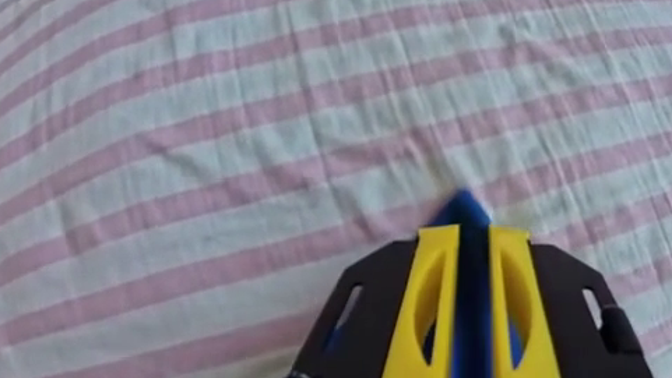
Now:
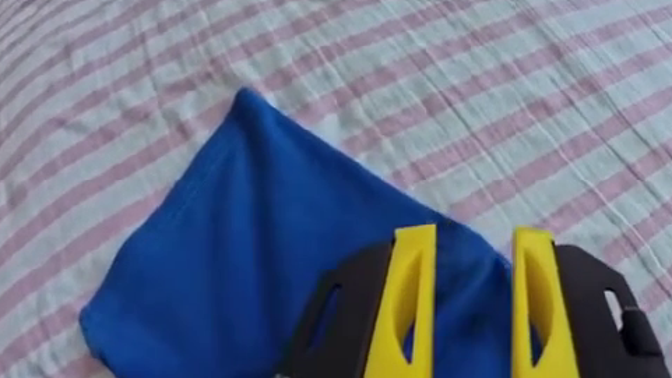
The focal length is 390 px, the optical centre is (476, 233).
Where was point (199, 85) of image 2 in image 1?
[391, 164]
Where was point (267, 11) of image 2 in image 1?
[493, 71]
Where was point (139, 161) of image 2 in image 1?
[294, 257]
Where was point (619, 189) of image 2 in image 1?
out of view
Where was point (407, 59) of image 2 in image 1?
[649, 203]
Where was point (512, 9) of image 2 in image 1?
out of view
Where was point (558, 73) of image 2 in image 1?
out of view
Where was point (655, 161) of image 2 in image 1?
out of view
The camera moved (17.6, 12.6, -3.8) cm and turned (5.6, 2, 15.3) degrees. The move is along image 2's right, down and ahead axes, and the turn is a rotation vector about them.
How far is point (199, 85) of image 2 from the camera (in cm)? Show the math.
Match in image 1: (391, 164)
Lens distortion: too large to triangulate
Depth by eye ≈ 27.9 cm
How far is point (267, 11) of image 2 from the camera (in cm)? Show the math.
Match in image 1: (493, 71)
Lens distortion: too large to triangulate
Depth by eye ≈ 30.8 cm
